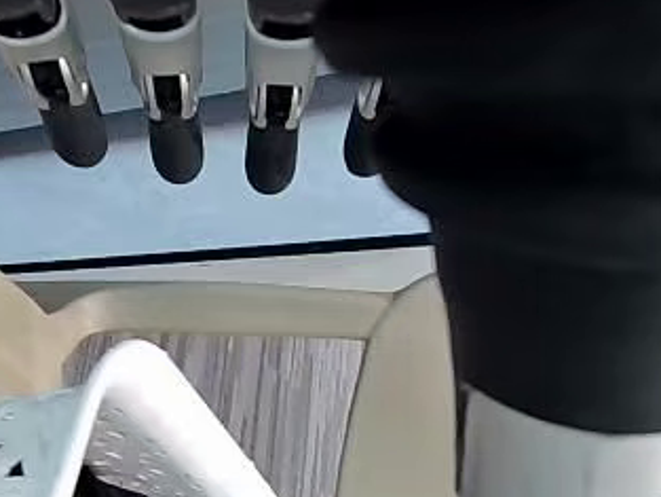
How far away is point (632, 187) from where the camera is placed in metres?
0.049

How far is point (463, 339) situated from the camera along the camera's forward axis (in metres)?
0.078

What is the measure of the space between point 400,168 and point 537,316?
0.019 m

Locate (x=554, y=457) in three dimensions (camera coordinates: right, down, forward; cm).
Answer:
(2.9, 2.7, 8.4)

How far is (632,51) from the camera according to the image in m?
0.043

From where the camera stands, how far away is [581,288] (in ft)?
0.185

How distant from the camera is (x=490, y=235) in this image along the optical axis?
5.7 centimetres

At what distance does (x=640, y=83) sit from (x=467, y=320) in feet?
0.100

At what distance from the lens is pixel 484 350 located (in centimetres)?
7.2

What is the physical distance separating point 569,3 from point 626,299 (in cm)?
2.5

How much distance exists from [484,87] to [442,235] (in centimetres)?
1.6

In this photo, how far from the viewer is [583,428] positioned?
80mm

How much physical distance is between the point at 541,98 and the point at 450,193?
11 mm

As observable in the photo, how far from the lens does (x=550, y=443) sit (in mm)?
83

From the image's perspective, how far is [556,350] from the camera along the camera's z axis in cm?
6.3

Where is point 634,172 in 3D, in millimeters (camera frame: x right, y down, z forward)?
(21, -5, 49)

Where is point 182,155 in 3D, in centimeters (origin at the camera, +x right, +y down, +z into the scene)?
(-4.3, -2.6, 18.2)
